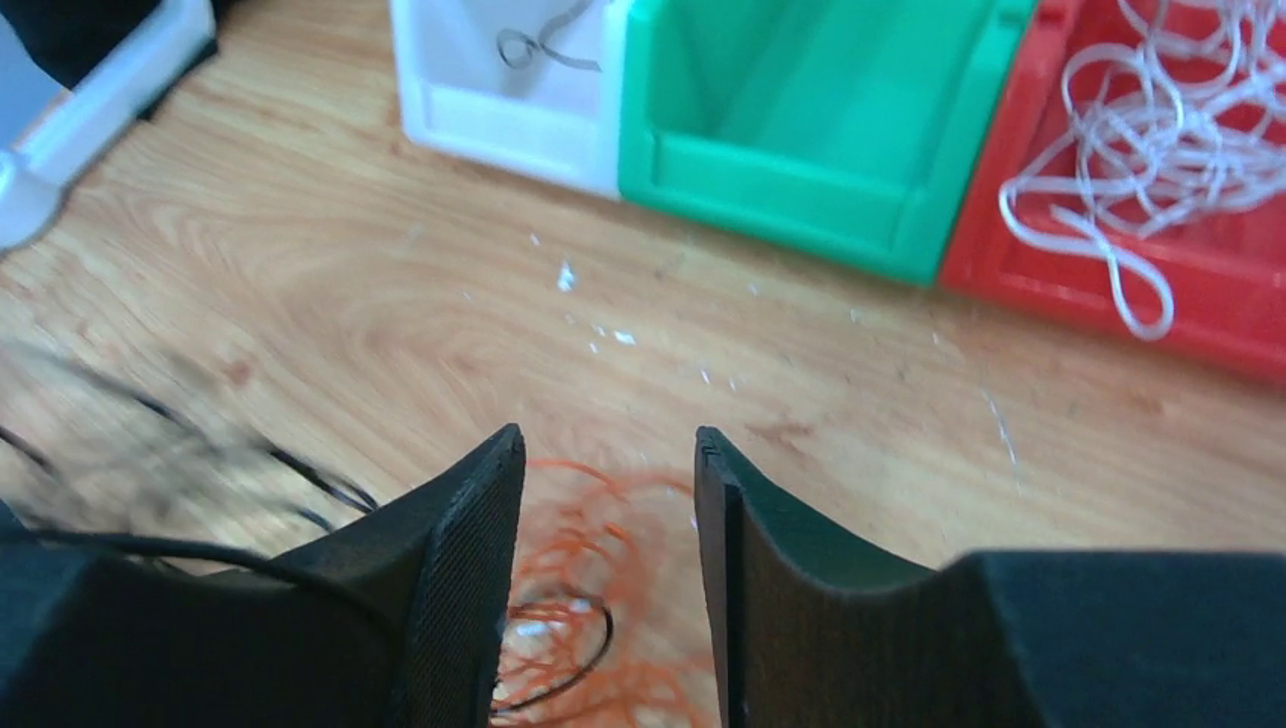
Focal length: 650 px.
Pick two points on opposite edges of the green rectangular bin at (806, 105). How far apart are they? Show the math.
Physical size: about 12.0 cm
Edge pixels: (622, 128), (983, 142)
Apparent size = sqrt((983 - 622)^2 + (142 - 128)^2) = 361 px
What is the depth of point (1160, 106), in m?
0.209
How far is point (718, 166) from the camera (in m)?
0.232
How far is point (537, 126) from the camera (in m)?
0.268
